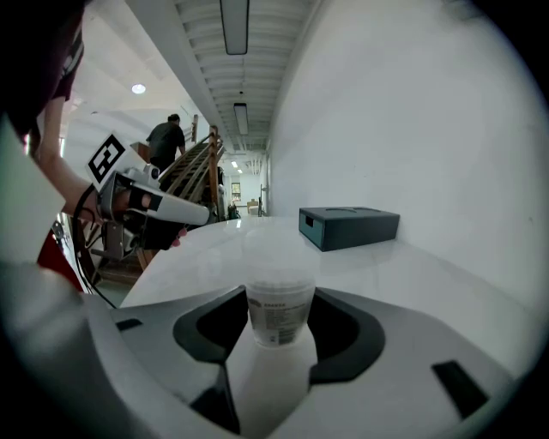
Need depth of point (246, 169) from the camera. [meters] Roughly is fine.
3.50

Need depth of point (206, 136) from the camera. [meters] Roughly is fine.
1.83

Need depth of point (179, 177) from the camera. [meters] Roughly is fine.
1.22

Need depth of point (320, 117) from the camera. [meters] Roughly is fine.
0.60

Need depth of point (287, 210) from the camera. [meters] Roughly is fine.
1.46

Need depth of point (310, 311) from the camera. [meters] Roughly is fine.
0.08

